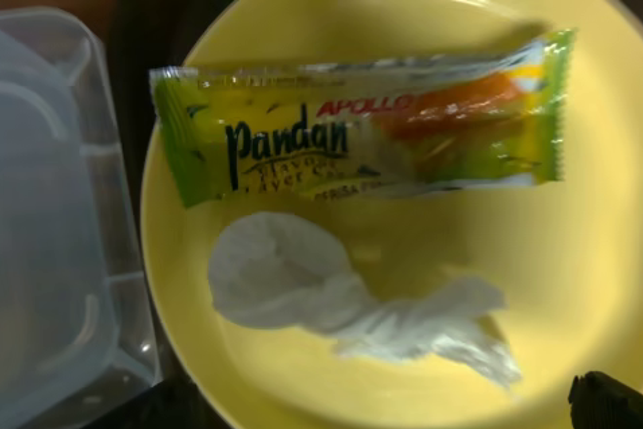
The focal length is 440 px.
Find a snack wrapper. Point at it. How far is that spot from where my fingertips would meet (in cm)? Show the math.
Where the fingertips would meet: at (379, 397), depth ≈ 9.5 cm
Snack wrapper: at (414, 125), depth ≈ 15.6 cm
Ahead = object depth - fingertip depth = 15.6 - 9.5 = 6.1 cm
Right of the fingertips ≈ 1.2 cm
Down from the fingertips ≈ -7.5 cm
Distance = sqrt(ahead^2 + right^2 + down^2) = sqrt(6.1^2 + 1.2^2 + (-7.5)^2) = 9.7 cm
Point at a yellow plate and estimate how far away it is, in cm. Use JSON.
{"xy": [588, 244], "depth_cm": 17.0}
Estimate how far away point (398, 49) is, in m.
0.156
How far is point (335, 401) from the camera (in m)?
0.161
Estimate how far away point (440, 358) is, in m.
0.166
